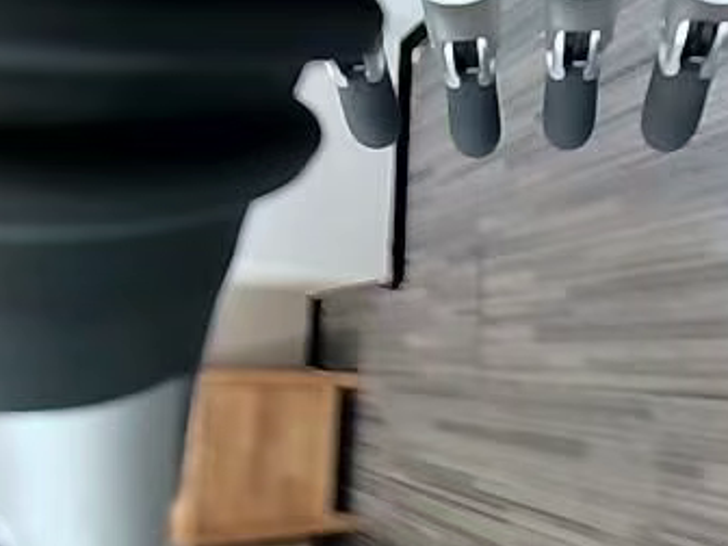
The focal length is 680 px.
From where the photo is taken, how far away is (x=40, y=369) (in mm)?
71

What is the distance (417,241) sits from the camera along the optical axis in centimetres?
153.7

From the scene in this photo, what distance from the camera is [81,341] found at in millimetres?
70

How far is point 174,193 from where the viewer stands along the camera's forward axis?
0.207 feet

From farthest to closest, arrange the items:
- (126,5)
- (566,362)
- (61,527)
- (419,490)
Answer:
1. (419,490)
2. (566,362)
3. (61,527)
4. (126,5)

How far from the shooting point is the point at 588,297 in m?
1.002

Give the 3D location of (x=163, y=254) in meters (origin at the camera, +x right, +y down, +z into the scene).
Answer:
(-0.019, -0.002, 0.069)

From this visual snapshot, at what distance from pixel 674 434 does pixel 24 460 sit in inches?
34.98

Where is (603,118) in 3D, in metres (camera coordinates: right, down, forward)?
(0.370, -0.240, 1.008)

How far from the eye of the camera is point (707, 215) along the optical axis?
81.1cm

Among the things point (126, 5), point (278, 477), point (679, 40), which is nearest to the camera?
point (126, 5)

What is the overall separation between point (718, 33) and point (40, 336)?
0.144 meters

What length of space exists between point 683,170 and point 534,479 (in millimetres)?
539

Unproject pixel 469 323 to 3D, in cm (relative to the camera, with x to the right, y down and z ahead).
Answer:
(20.5, 9.9, 129.9)

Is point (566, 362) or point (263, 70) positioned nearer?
point (263, 70)

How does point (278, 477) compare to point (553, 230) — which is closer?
point (553, 230)

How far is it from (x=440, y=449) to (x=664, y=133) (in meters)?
1.225

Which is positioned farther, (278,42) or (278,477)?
(278,477)

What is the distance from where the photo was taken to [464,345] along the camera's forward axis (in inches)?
51.50

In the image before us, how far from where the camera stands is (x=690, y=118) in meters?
0.175

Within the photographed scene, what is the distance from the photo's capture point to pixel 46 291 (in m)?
0.066

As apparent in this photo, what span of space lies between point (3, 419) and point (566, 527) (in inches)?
41.27
